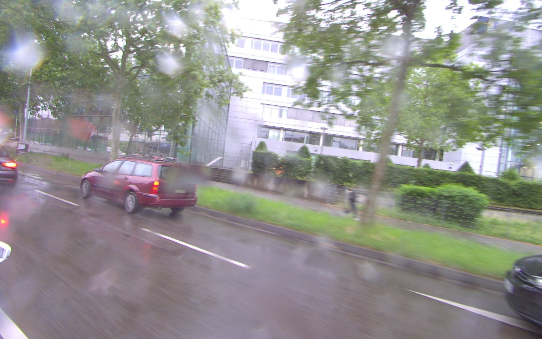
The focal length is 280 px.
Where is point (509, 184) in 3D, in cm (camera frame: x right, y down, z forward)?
(1686, 50, 1983)

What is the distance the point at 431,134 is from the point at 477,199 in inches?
682

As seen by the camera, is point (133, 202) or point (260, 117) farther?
point (260, 117)

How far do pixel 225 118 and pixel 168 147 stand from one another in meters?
23.1

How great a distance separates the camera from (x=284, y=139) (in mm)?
51461

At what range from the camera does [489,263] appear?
636cm

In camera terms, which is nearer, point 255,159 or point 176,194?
point 176,194

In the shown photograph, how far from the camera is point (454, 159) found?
47441mm

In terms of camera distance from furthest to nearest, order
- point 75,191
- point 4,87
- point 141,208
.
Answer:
point 4,87, point 75,191, point 141,208

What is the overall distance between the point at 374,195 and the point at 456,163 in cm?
4612

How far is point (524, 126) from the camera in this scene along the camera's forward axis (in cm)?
827

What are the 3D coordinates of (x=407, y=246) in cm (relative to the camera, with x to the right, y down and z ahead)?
(363, 180, 749)

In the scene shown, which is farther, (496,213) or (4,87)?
(4,87)

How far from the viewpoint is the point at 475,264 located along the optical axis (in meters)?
6.05

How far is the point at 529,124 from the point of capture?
6834 millimetres

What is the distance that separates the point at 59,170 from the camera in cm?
1597

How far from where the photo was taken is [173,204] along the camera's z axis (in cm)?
717

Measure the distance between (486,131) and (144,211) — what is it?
1043 cm

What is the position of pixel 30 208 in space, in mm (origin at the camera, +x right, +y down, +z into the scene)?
(-5914, 726, 6804)

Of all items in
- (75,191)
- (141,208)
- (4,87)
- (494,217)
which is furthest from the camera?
(4,87)

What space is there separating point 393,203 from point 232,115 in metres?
36.6

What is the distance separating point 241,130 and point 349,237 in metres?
44.0

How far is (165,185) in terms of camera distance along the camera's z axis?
7.09m
